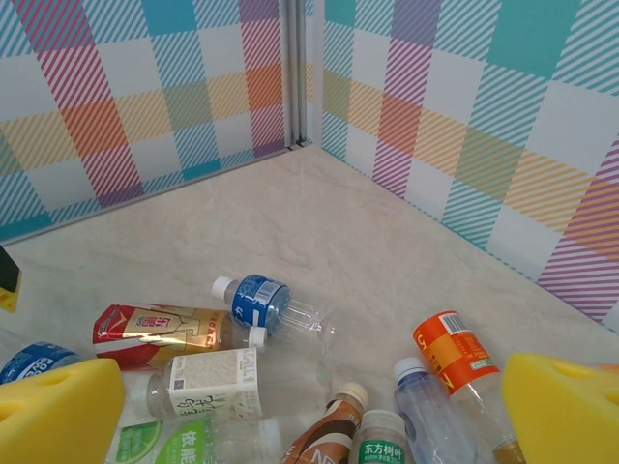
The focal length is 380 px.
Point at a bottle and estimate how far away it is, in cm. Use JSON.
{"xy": [439, 440], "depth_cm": 33.0}
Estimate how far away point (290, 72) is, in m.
0.82
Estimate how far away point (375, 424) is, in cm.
34.1
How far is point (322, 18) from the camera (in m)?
0.72
